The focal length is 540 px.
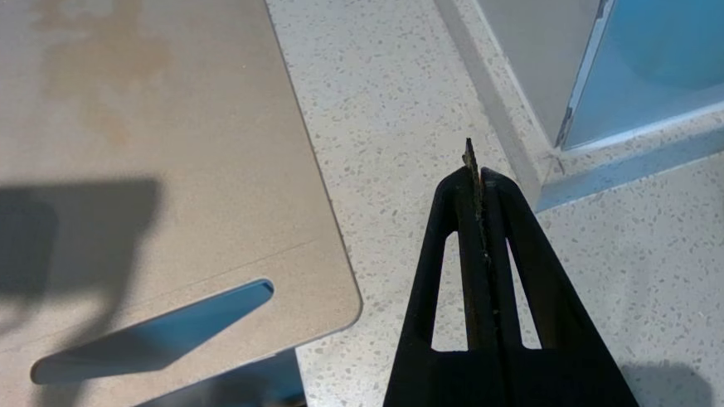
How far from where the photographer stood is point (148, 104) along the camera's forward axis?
1.397 feet

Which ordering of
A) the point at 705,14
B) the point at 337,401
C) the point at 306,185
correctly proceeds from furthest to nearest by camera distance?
the point at 306,185 > the point at 337,401 > the point at 705,14

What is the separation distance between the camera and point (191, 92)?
16.77 inches

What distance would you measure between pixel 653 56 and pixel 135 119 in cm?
35.5

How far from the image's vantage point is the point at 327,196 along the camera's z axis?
372 mm

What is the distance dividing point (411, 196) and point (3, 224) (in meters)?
0.279

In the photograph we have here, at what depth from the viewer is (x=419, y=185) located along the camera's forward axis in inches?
14.53

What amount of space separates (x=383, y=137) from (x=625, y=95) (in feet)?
0.563

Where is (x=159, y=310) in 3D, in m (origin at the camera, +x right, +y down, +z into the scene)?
(-0.126, 0.067, 0.353)

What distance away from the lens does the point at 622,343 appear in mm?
304

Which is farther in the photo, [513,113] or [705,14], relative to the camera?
[513,113]

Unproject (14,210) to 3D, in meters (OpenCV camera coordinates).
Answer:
(-0.238, 0.005, 0.397)

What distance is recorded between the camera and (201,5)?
46.3 cm

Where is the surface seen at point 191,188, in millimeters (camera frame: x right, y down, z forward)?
(-117, -10, 388)

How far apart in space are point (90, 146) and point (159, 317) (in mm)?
147

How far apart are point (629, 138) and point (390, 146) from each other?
162 mm

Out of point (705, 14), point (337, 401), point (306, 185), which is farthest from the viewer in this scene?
point (306, 185)

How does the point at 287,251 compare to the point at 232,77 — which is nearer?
the point at 287,251

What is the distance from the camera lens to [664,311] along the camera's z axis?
30.8cm

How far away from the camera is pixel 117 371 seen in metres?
0.343

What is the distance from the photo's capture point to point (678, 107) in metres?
0.300

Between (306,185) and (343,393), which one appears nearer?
(343,393)

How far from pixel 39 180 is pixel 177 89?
0.114m
